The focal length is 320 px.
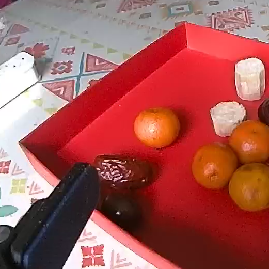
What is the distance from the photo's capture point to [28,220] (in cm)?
8.6

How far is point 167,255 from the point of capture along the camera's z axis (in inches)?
7.63

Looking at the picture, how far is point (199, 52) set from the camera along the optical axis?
0.348m

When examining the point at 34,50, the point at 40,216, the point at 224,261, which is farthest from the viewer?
the point at 34,50

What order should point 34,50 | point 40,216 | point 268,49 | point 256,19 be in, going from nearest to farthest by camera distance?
point 40,216, point 268,49, point 256,19, point 34,50

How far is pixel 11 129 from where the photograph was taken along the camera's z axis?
1.058ft

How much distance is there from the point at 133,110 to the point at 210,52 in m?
0.116

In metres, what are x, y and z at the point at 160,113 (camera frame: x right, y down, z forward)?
(0.020, -0.016, 0.245)

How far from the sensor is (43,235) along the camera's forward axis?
0.267 feet

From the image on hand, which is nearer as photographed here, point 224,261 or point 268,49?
point 224,261

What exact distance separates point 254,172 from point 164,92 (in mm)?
145

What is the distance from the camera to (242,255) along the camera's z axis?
0.181 m

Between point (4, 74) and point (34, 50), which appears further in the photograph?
point (34, 50)

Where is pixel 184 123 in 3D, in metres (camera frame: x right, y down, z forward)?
(0.043, -0.010, 0.274)

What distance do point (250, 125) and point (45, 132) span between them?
16.6 centimetres

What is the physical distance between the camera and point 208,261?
18.4cm

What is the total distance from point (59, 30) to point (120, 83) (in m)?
0.230

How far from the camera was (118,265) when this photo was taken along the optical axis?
19.9cm

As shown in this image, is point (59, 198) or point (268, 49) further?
point (268, 49)

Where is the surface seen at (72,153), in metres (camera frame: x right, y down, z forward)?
(-0.055, 0.018, 0.274)

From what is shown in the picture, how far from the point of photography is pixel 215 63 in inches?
12.90

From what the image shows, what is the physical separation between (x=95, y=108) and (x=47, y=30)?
26.1 centimetres

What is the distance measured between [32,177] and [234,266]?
178 mm
